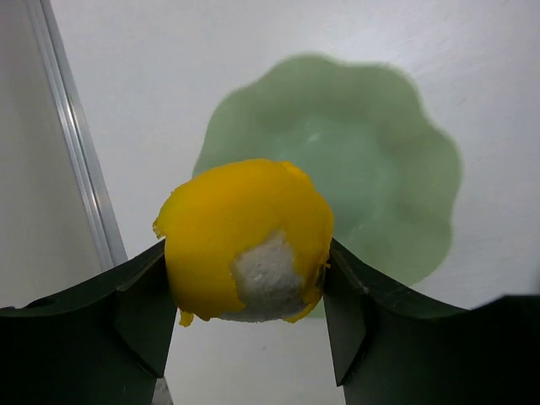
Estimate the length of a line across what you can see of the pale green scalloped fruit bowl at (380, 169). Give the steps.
Actual size ≈ 21.5 cm
Opposite edges: (235, 91), (453, 204)
Apparent size = √((453 - 235)² + (204 - 91)²) = 246 px
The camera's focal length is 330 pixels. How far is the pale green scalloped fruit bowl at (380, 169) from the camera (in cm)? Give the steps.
Depth = focal length × actual size / apparent size = 330 × 21.5 / 246 = 28.8 cm
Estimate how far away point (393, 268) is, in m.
0.302
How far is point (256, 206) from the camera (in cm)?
10.9
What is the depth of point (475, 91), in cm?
28.9
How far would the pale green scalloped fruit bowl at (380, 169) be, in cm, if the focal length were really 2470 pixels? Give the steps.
Depth = focal length × actual size / apparent size = 2470 × 21.5 / 246 = 215.9 cm
